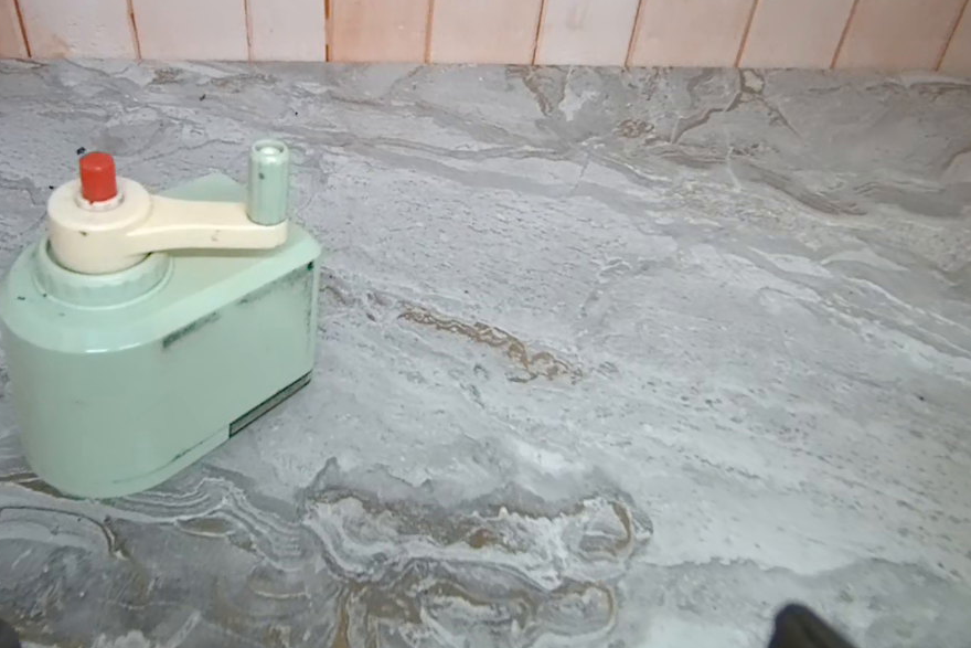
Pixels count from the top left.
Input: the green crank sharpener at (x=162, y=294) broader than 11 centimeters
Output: No
